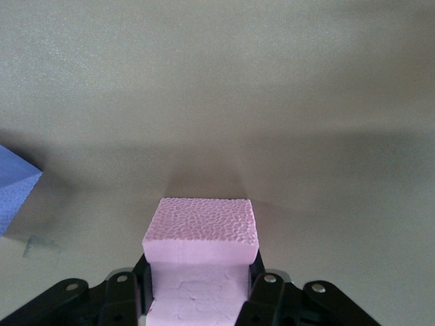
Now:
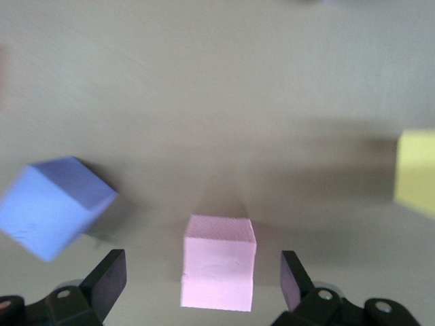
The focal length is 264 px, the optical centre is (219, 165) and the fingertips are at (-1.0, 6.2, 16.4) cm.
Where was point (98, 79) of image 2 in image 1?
out of view
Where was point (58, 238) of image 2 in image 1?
out of view
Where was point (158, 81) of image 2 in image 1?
out of view
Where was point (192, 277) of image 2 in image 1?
[162, 302]
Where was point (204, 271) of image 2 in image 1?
[180, 291]
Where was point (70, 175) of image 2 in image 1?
out of view
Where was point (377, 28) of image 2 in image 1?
out of view
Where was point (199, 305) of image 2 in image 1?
out of view
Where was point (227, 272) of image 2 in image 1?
[213, 290]
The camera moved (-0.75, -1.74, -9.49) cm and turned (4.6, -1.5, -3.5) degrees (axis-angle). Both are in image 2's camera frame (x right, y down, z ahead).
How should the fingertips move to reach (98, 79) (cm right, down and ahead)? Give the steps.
In image 1: out of view, so can't triangulate
Depth by eye ≈ 24.9 cm
Right of the camera = (x - centre x) * depth / focal length = (98 - 219) * 24.9 / 264 = -11.4 cm
Down from the camera = (y - centre y) * depth / focal length = (79 - 165) * 24.9 / 264 = -8.1 cm
Offset = (right, down, depth) - fingertips = (-11.4, -8.1, 24.9) - (-1.0, 6.2, 16.4) = (-10.4, -14.3, 8.5) cm
If I closed now, would that point be between the fingertips? no
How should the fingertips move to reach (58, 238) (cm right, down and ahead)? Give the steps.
In image 1: out of view, so can't triangulate
Depth by eye ≈ 21.5 cm
Right of the camera = (x - centre x) * depth / focal length = (58 - 219) * 21.5 / 264 = -13.1 cm
Down from the camera = (y - centre y) * depth / focal length = (238 - 165) * 21.5 / 264 = 5.9 cm
Offset = (right, down, depth) - fingertips = (-13.1, 5.9, 21.5) - (-1.0, 6.2, 16.4) = (-12.1, -0.3, 5.1) cm
If I closed now, would that point be between the fingertips? no
